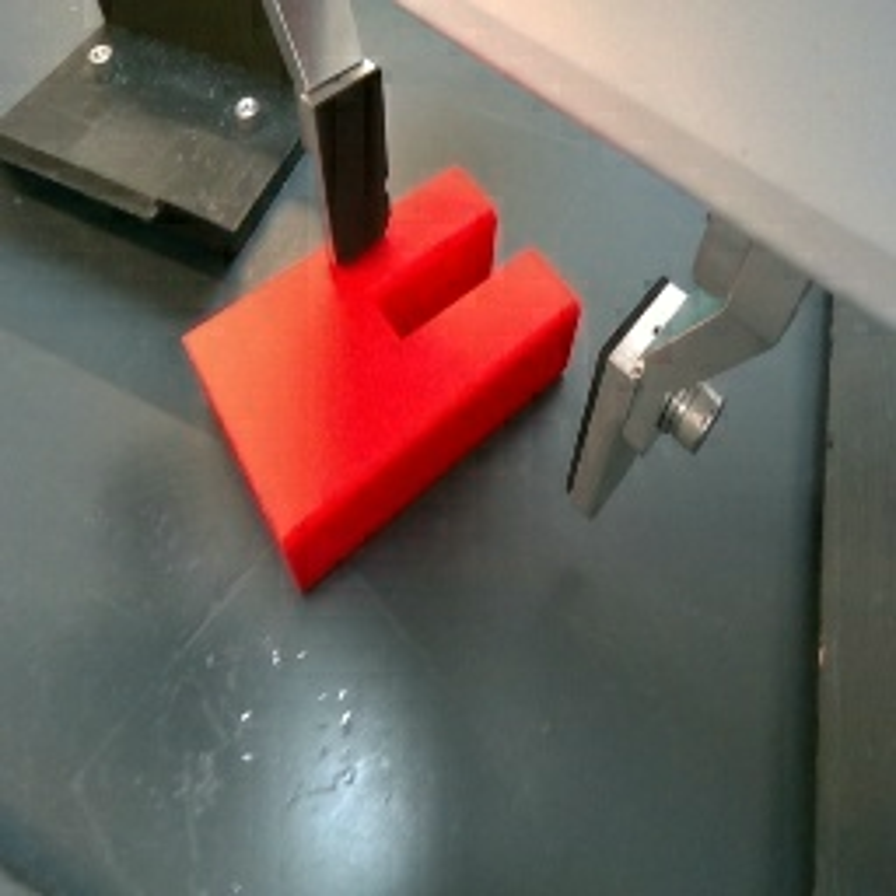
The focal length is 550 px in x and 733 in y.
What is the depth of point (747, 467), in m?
0.17
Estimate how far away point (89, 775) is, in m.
0.13
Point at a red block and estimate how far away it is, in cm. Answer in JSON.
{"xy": [341, 397], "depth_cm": 14.8}
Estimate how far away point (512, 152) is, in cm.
23.2
